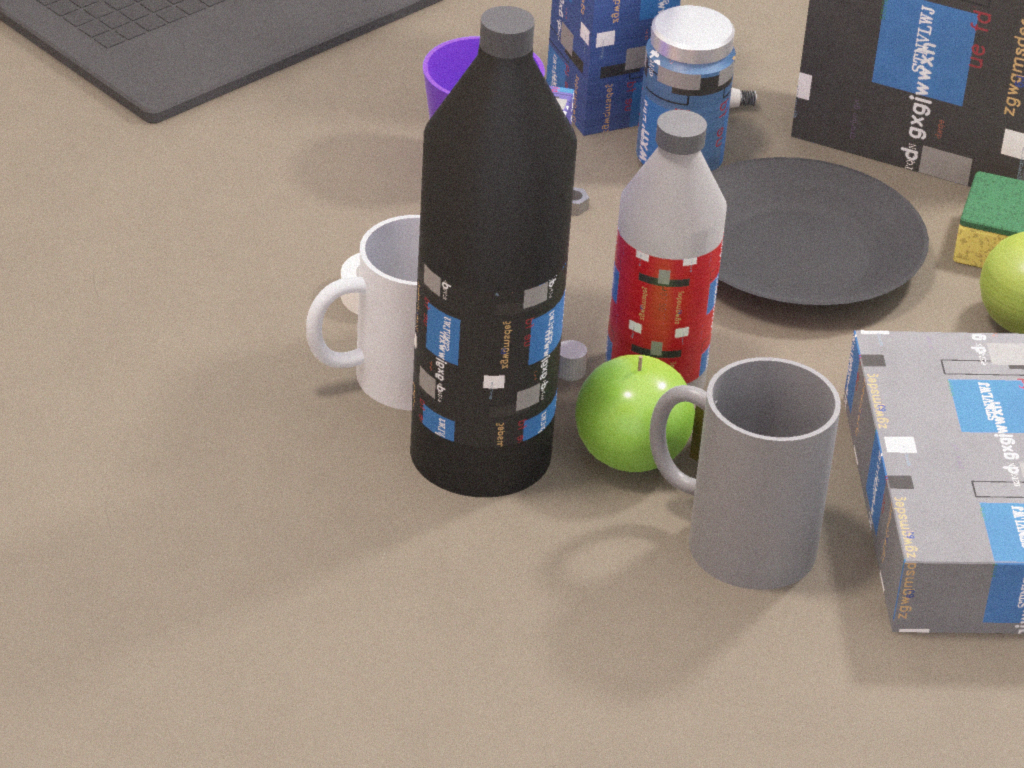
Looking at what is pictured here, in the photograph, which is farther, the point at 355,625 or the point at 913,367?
the point at 913,367

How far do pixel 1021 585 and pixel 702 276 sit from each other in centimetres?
28.0

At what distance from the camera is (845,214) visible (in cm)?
202.3

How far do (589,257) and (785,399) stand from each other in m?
0.291

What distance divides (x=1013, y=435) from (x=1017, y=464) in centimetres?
2.8

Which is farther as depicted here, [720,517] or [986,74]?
[986,74]

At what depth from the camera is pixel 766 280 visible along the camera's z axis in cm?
196.2

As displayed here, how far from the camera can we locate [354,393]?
1.848 metres

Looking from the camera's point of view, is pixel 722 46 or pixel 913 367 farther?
pixel 722 46

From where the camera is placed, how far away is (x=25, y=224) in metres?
1.973

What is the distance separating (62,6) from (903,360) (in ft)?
2.393

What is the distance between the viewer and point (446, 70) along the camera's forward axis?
203.2cm

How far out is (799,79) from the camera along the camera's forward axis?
207.9 cm

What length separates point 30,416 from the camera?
181.3 cm

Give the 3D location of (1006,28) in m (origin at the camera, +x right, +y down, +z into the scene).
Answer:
(0.337, -0.242, 1.987)

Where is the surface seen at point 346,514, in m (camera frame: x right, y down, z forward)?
(-0.100, 0.079, 1.756)

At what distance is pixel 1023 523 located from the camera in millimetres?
1698
